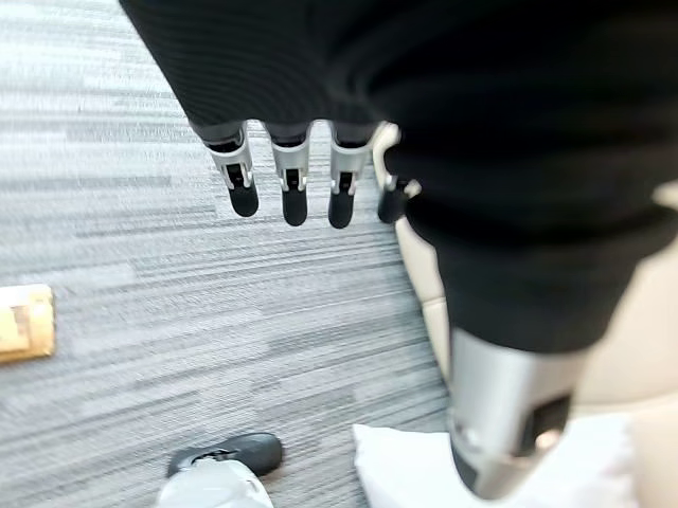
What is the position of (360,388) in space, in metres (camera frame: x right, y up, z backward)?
(0.027, -0.216, -0.616)

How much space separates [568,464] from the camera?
36.9 cm

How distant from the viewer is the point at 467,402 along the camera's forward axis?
0.237ft

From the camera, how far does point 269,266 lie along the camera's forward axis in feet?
2.051

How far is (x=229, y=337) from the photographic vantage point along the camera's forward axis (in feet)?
1.860

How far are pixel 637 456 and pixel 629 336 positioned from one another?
127mm

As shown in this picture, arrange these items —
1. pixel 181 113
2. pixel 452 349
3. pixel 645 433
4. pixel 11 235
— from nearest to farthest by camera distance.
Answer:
pixel 452 349, pixel 645 433, pixel 11 235, pixel 181 113

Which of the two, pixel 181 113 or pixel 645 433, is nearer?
pixel 645 433

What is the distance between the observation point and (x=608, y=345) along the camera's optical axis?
39.3 centimetres

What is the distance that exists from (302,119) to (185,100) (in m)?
0.030

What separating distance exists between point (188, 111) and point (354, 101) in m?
0.050

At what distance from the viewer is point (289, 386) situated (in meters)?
0.576

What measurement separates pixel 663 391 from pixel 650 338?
2.31 inches

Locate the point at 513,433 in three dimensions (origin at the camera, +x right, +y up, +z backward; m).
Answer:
(0.034, -0.033, -0.067)

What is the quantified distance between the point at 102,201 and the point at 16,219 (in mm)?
117

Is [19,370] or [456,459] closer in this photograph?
[456,459]

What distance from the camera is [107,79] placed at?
0.611 meters

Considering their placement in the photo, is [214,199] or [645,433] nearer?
[645,433]

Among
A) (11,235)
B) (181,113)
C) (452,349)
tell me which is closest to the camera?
(452,349)

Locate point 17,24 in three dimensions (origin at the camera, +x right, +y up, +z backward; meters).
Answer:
(-0.592, 0.449, -0.576)

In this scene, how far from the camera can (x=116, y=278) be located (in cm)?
53.5

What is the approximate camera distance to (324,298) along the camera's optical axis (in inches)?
25.36

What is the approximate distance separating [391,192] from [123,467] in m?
0.566
